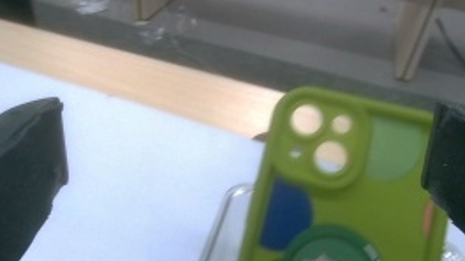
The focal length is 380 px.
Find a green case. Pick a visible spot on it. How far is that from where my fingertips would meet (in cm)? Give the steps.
Where the fingertips would meet: at (238, 107), depth ≈ 11.2 cm
Green case: at (346, 221), depth ≈ 16.2 cm
Forward = object depth − fingertip depth = 16.2 − 11.2 = 5.0 cm
Right of the fingertips ≈ 5.0 cm
Down from the fingertips ≈ 5.1 cm
Total distance = √(forward² + right² + down²) = √(5.0² + 5.0² + 5.1²) = 8.7 cm
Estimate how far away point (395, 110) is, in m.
0.17
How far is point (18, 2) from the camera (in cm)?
136.2
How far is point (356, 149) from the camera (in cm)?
16.7
